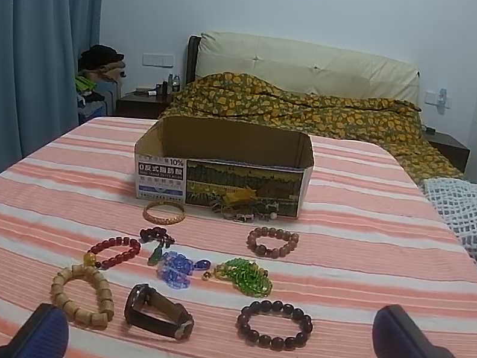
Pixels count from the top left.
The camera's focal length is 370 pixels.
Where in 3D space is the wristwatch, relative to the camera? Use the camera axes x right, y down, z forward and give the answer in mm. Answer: (-79, 106, 375)
